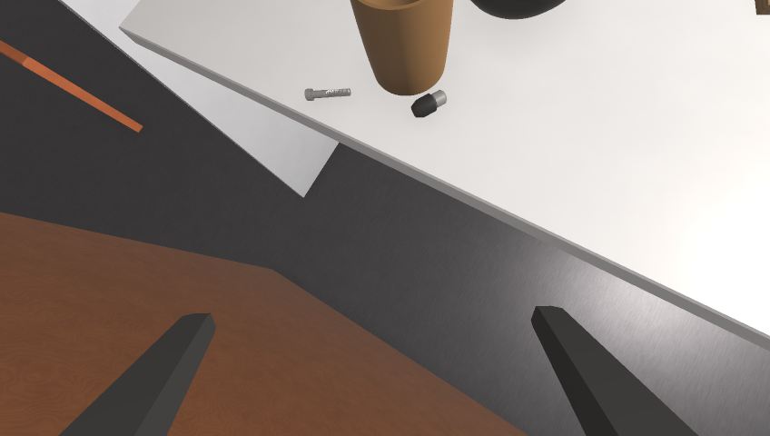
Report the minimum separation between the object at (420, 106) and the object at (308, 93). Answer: 6.9 centimeters
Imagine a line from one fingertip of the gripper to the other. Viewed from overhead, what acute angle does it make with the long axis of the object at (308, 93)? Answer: 3 degrees
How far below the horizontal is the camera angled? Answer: 73 degrees
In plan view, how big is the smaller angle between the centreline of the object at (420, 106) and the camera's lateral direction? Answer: 27 degrees
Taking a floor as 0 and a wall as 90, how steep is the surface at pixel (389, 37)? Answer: 89 degrees
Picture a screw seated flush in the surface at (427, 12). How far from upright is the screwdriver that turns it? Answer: 90 degrees
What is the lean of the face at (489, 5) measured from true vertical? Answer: 23 degrees
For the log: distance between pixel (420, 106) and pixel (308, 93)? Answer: 12.3 centimeters
